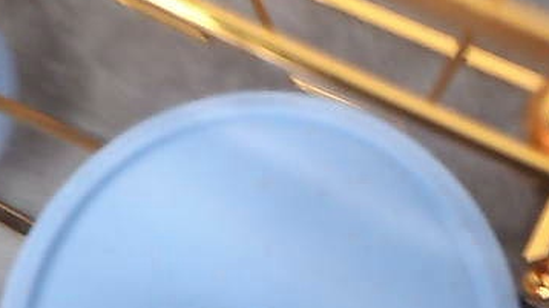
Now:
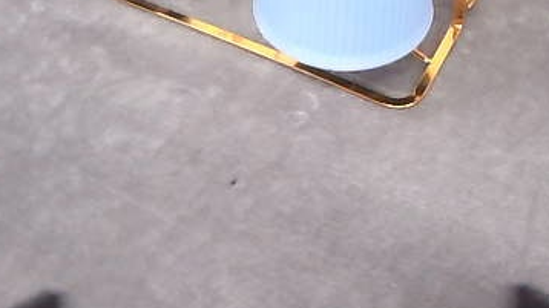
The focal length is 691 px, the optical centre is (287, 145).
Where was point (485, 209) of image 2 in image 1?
out of view
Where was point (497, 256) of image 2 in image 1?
out of view
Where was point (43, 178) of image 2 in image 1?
out of view
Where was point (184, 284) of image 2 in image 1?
out of view
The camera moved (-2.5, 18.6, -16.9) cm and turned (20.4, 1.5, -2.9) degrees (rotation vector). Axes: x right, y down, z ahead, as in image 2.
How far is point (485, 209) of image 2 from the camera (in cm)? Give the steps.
Same point in image 1: out of view, so can't triangulate
Estimated depth ~ 30.0 cm
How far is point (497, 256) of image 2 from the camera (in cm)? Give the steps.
Same point in image 1: out of view, so can't triangulate
Estimated depth ~ 28.7 cm
